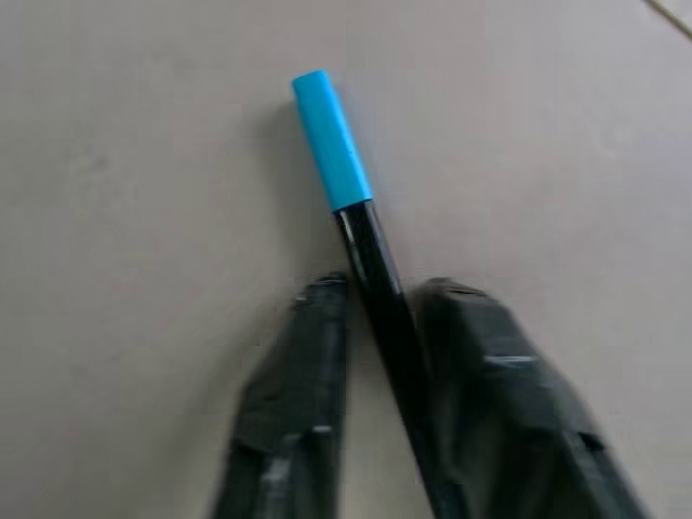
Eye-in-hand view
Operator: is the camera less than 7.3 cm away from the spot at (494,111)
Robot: No
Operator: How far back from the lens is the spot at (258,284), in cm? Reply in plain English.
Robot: In this image, the depth of the spot at (258,284) is roughly 10.2 cm.
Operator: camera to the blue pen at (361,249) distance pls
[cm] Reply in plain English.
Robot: The camera is separated from the blue pen at (361,249) by 9.7 cm.
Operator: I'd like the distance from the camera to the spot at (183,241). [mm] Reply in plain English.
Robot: The spot at (183,241) sits 104 mm from the camera.
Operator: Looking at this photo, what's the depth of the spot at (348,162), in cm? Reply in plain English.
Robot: From the lens, the spot at (348,162) is about 9.7 cm away.
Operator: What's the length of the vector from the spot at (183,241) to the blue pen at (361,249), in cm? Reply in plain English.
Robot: The real-world distance between the spot at (183,241) and the blue pen at (361,249) is approximately 4.4 cm.
